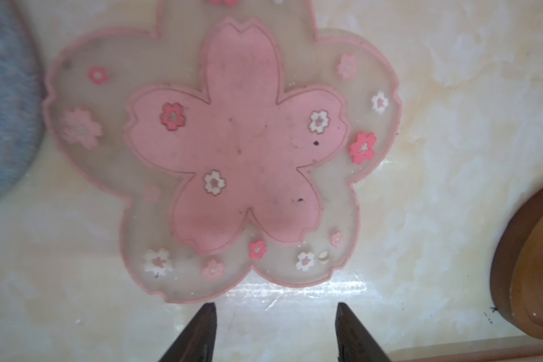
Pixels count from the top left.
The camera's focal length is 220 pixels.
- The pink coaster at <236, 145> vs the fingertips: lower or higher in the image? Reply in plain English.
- The pink coaster at <236, 145> is higher in the image.
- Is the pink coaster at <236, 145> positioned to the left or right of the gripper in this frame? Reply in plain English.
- Relative to the gripper, the pink coaster at <236, 145> is on the left.
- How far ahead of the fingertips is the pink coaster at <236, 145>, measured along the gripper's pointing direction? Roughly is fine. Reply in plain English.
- In the pointing direction, the distance still to close between the jaws and the pink coaster at <236, 145> is 4 centimeters.
